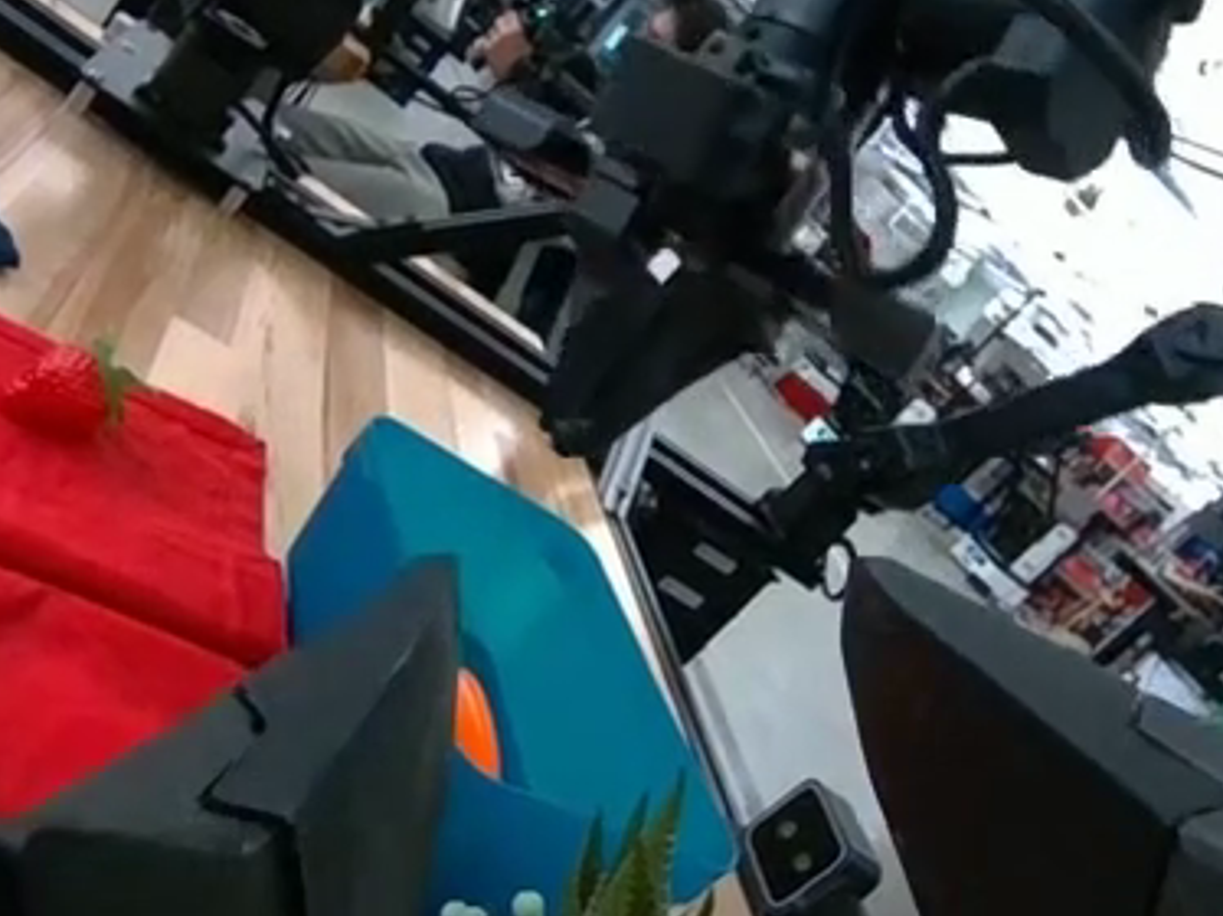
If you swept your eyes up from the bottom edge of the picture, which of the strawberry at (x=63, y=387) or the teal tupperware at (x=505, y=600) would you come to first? The teal tupperware.
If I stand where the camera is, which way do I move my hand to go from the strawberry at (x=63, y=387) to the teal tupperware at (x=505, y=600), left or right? Right.
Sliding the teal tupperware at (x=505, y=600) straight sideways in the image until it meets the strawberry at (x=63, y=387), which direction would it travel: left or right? Left.
